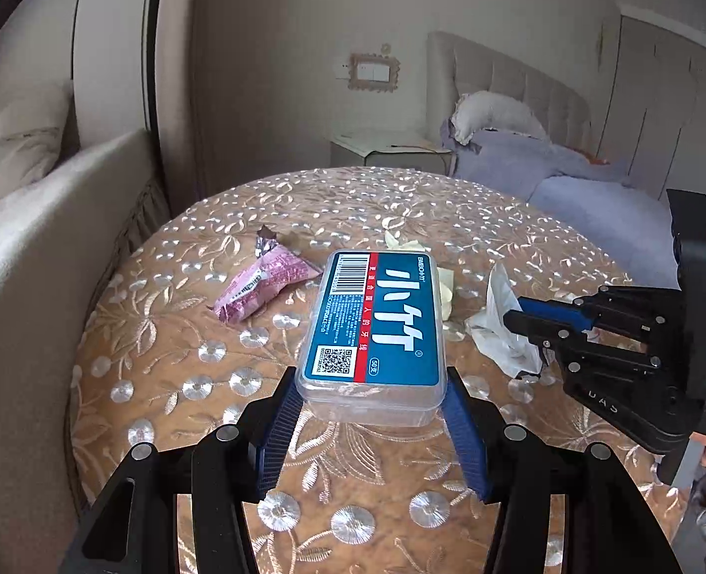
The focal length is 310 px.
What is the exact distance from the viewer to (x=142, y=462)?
57 millimetres

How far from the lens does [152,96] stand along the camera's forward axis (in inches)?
24.41

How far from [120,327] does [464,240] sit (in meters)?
0.427

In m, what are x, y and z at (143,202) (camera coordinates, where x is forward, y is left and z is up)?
(0.568, 0.487, 0.199)

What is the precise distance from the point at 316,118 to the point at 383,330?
1.432 meters

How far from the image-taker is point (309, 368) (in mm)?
104

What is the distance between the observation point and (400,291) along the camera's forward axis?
0.128 meters

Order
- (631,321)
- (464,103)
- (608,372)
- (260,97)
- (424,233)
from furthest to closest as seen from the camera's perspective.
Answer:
(464,103), (260,97), (424,233), (631,321), (608,372)

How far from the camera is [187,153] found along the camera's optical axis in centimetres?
70.9

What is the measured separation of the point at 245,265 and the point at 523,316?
27.5cm

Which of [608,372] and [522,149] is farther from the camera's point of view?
[522,149]

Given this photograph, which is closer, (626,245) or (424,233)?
(424,233)

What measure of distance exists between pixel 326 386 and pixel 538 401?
0.199m

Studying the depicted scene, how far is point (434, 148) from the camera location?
126.0cm

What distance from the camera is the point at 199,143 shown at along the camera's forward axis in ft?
2.450

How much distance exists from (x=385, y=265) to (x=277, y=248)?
16.9cm

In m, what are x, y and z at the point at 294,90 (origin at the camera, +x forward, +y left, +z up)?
(1.146, 0.271, 0.878)

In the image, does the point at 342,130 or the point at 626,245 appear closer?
the point at 626,245

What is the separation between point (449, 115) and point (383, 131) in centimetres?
35.4

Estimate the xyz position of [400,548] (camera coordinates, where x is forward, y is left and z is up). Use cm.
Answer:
(12.4, -2.5, -14.7)

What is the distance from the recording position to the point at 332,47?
1.074 metres

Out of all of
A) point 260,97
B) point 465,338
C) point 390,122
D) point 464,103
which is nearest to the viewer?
point 465,338

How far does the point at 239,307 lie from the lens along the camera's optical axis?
0.808 ft
